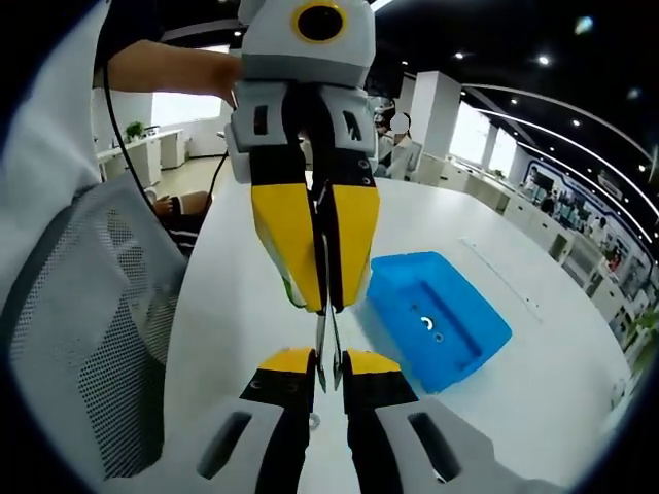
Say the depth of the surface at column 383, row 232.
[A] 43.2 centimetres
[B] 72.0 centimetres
A
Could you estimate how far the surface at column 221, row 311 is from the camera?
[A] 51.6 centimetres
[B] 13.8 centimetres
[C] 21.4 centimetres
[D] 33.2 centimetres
C
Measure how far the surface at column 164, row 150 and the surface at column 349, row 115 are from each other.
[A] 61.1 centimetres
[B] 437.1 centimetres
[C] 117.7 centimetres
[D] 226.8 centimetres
B
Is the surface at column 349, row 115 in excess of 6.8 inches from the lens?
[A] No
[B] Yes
A
